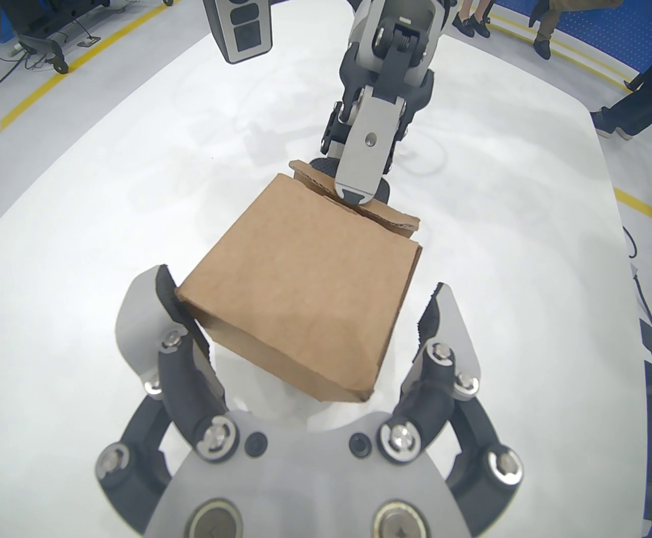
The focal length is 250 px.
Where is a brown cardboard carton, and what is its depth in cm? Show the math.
Position in the image: (302, 288)
Edge pixels: (222, 237), (394, 322)
Apparent span = sqrt((394 - 222)^2 + (322 - 237)^2) = 192 px
Real span ≈ 8.4 cm
Distance from the camera = focal length * real span / apparent span = 250 * 8.4 / 192 = 10.9 cm
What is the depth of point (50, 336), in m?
0.153
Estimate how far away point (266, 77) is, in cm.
28.6
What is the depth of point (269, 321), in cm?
9.5
